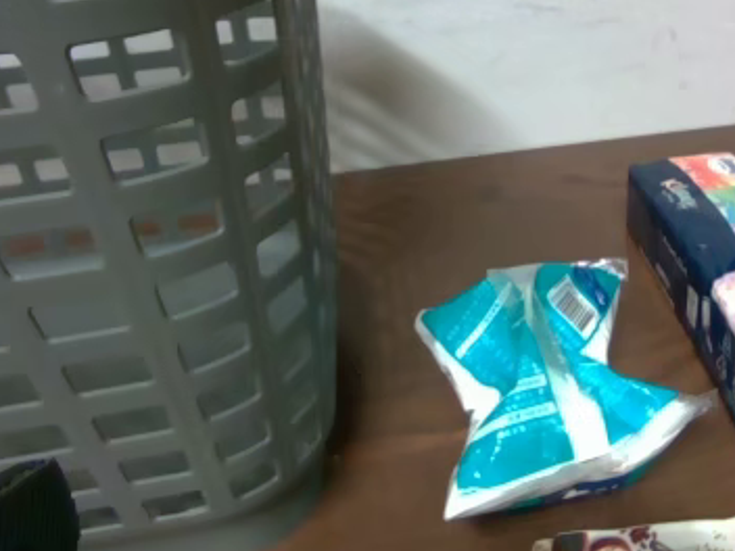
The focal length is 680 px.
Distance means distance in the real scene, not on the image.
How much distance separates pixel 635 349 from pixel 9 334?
29.4 cm

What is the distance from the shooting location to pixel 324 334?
290 millimetres

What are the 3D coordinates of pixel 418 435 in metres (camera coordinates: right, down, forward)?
(0.027, 0.079, 0.338)

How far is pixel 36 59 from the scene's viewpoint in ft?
0.527

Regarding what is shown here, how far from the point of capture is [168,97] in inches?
6.82

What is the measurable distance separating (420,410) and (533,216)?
0.218 meters

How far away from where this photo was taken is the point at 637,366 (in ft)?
1.154

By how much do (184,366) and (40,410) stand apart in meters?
0.047

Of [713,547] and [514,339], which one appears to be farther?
[514,339]

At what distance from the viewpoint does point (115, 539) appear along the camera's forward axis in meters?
0.282

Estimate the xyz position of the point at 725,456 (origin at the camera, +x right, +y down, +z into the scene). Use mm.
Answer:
(164, 84, 291)

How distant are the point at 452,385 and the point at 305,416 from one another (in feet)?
0.383

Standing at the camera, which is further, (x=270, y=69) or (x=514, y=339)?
(x=514, y=339)

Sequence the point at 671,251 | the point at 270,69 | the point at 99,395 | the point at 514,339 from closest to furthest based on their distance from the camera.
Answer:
the point at 270,69 < the point at 99,395 < the point at 514,339 < the point at 671,251

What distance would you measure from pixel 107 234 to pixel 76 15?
0.184 feet

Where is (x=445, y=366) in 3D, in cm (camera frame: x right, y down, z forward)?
(4.0, 4.5, 33.6)

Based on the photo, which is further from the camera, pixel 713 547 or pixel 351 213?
pixel 351 213

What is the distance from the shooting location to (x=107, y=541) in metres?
0.284

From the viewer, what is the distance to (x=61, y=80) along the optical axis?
164 mm

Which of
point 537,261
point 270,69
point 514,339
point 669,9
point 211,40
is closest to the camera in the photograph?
point 211,40

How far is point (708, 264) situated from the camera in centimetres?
33.1

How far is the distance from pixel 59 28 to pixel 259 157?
0.194 feet

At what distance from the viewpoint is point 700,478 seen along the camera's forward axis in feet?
0.933
